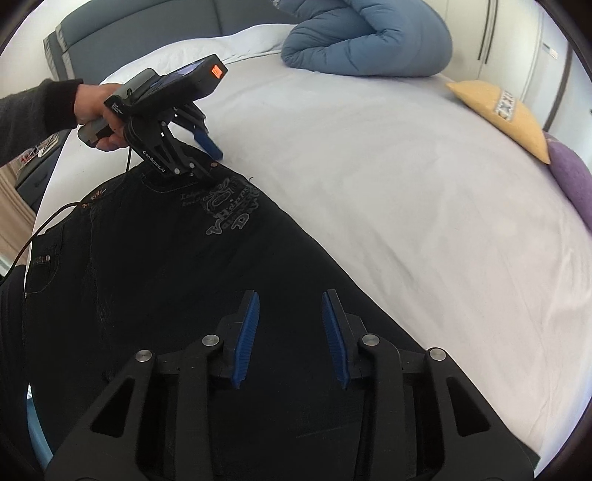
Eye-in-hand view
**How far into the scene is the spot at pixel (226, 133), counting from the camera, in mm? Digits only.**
334

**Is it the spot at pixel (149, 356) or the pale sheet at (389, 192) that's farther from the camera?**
pale sheet at (389, 192)

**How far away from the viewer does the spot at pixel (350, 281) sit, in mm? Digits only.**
180

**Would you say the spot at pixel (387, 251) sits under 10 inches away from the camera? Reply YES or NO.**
YES

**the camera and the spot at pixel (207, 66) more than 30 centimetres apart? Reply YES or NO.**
NO

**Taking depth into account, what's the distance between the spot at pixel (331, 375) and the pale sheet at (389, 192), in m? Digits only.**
0.191

